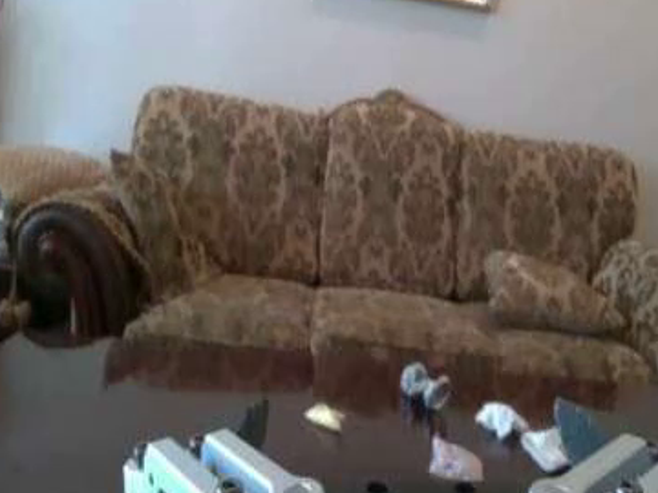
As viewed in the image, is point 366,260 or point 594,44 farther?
point 594,44

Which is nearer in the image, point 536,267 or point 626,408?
point 626,408

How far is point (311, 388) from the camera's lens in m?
1.200

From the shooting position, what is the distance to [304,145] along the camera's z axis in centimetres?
238.3

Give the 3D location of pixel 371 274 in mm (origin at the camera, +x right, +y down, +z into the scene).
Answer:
(170, 81, 2330)

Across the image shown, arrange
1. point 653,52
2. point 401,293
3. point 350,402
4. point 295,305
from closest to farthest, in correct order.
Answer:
point 350,402, point 295,305, point 401,293, point 653,52

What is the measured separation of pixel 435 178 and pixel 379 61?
528 mm

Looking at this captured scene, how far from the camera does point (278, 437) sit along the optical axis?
100.6 cm

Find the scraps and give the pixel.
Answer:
[457,461]

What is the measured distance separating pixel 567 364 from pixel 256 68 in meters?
1.600

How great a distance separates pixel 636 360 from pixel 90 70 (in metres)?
2.318

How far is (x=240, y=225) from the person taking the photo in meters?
2.330

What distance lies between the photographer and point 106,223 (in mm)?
1809

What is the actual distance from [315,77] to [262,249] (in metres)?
0.675

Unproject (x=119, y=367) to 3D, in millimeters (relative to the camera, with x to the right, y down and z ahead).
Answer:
(-412, 179, 1217)

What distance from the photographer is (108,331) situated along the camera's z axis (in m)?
1.798

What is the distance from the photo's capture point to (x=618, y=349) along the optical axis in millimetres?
1846

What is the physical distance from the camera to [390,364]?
1363mm
